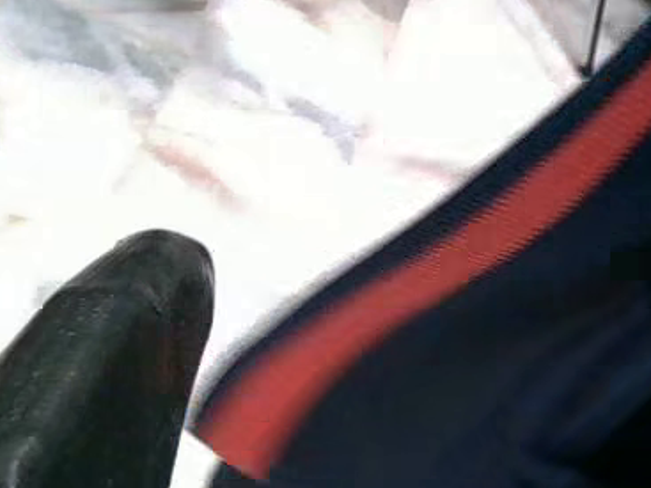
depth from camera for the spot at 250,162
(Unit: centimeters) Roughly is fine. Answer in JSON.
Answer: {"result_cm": 98}
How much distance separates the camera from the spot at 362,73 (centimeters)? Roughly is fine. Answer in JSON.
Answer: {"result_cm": 115}
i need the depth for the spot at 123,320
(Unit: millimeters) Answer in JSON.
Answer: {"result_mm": 74}
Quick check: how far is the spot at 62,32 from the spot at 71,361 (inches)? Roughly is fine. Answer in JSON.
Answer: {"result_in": 41}
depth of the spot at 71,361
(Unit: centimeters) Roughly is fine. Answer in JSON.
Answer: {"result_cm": 7}
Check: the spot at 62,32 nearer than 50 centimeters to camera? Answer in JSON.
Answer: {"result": false}
